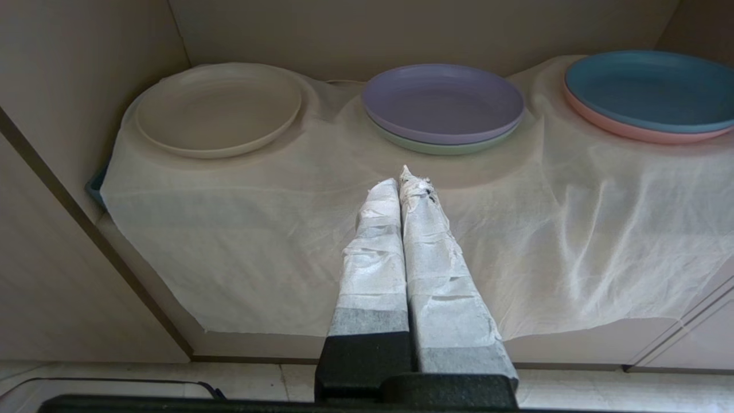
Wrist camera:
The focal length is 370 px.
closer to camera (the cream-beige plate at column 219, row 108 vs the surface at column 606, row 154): The surface at column 606, row 154
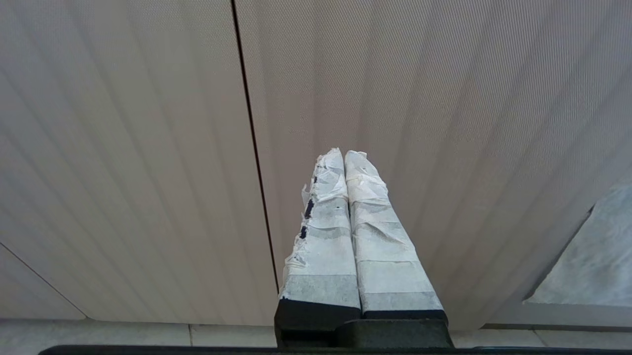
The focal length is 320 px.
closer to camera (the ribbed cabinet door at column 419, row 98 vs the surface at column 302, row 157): The ribbed cabinet door at column 419, row 98
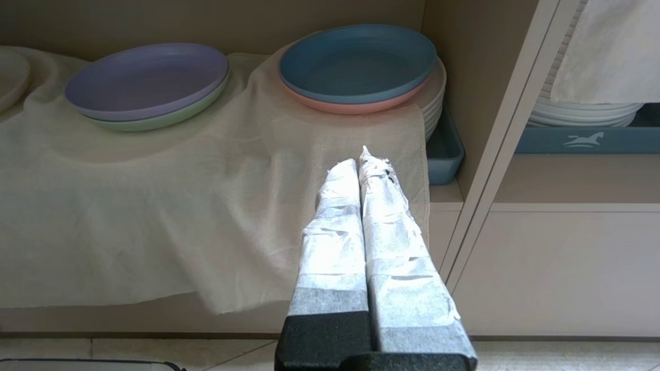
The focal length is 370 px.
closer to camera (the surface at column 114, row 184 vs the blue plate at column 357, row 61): The surface at column 114, row 184
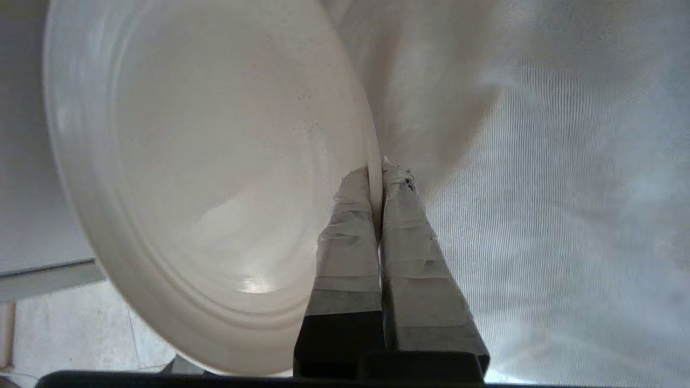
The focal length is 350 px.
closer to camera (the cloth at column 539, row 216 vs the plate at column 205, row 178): The cloth
